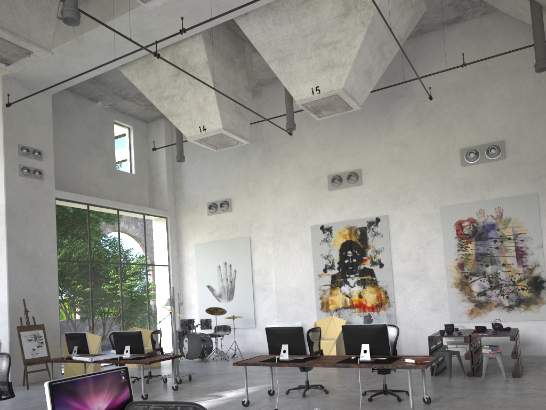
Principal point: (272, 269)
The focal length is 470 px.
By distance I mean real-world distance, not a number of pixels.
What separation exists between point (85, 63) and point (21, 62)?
4.39 m

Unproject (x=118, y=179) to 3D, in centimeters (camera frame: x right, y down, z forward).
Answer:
(-528, -310, 1603)

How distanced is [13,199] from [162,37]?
5.51m

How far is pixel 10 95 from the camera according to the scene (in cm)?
1205

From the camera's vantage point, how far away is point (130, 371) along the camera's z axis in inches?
508

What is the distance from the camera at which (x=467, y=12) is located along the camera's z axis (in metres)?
11.7

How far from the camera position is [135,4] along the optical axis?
31.5 feet

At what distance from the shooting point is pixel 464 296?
11.9 metres

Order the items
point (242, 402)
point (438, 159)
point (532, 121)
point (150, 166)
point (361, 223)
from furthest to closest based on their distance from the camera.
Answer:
1. point (150, 166)
2. point (361, 223)
3. point (438, 159)
4. point (532, 121)
5. point (242, 402)

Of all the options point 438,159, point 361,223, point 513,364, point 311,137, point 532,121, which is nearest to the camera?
point 513,364

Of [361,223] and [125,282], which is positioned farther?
[125,282]

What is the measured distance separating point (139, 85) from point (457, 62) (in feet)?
26.8

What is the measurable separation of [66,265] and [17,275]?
693 inches

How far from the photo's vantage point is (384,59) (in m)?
10.3

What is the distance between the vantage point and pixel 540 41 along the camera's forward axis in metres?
8.31

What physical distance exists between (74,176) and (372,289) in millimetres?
9659

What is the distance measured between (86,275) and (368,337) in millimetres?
27570

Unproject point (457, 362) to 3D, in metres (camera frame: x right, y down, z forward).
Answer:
(4.26, 2.14, 10.83)

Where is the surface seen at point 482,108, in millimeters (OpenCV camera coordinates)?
(5294, -4082, 11846)

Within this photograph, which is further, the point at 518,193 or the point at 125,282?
the point at 125,282

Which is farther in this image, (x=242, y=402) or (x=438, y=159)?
(x=438, y=159)

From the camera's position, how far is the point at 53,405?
3.19 metres

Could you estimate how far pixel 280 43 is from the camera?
9994 mm
